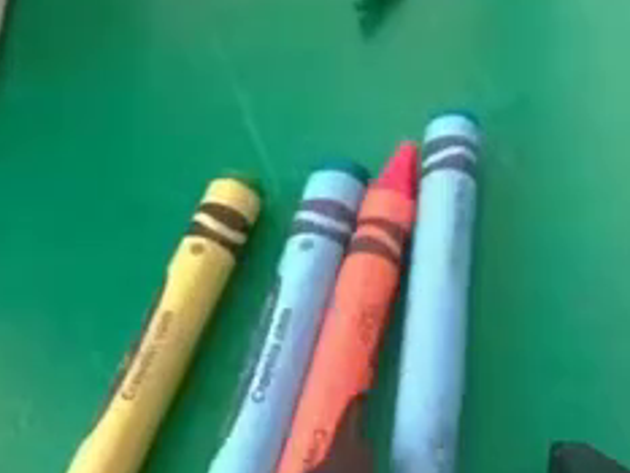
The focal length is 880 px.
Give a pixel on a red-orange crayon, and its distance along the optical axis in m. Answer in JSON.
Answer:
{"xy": [347, 333], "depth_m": 0.117}

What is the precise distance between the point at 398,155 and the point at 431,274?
0.94 inches

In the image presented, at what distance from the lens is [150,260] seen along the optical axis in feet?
0.463

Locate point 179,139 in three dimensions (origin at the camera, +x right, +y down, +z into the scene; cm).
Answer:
(-2.3, -1.6, 15.5)

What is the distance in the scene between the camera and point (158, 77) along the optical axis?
0.165 m

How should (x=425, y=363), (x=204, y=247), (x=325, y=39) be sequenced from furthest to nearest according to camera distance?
(x=325, y=39) → (x=204, y=247) → (x=425, y=363)

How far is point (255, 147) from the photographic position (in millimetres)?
150

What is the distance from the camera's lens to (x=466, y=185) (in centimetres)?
12.8

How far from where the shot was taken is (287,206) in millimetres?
141

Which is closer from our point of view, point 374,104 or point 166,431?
point 166,431

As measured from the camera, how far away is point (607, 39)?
0.479ft

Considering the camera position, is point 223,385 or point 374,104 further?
point 374,104

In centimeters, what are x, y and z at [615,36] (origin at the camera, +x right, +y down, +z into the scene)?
(5.0, -3.3, 14.6)

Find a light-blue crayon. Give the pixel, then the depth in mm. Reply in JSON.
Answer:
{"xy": [431, 377], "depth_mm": 110}

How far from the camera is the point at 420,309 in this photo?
0.383 ft

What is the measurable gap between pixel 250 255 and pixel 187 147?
0.088ft

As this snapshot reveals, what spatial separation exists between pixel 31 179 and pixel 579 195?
9.3 cm

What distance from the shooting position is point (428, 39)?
155 mm

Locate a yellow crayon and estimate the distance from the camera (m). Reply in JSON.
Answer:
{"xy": [141, 385], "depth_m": 0.121}
